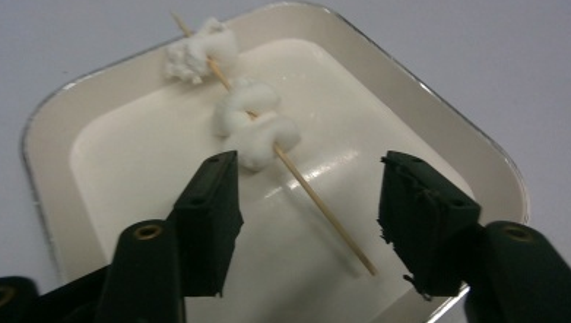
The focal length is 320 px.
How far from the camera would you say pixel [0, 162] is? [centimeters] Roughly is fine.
14 centimeters

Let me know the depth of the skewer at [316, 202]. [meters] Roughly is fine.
0.12 meters

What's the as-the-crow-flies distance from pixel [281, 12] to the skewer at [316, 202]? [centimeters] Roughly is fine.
10 centimeters

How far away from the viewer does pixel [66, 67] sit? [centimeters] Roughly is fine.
17 centimeters

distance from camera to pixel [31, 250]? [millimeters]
116 millimeters

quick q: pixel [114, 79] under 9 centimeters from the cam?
no

